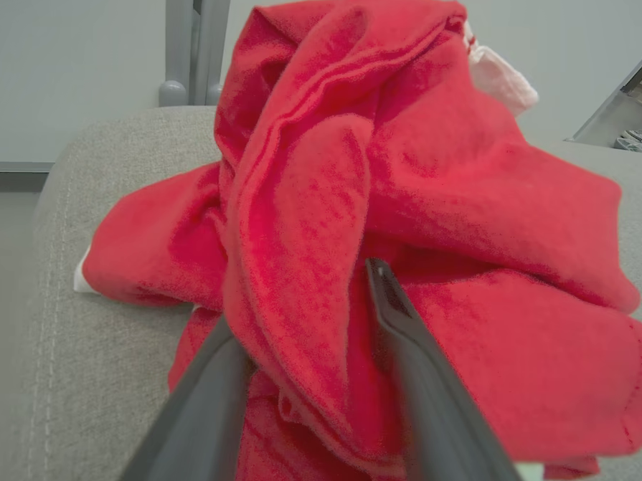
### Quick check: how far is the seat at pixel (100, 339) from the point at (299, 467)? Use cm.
10.7 centimeters.

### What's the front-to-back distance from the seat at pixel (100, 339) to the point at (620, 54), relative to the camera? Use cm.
63.3 centimeters.

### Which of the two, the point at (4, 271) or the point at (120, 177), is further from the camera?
The point at (4, 271).

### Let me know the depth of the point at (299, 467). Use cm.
12.2 centimeters.

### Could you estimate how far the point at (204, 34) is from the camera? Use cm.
48.5 centimeters.

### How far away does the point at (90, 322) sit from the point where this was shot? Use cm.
16.3 centimeters.

